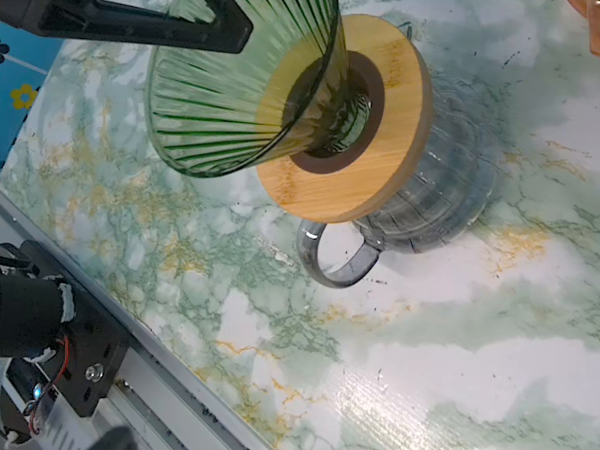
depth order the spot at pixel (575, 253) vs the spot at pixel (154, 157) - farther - the spot at pixel (154, 157)
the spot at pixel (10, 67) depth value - 73 centimetres
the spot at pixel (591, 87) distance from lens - 28 centimetres
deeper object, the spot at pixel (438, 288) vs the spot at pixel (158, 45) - the spot at pixel (438, 288)
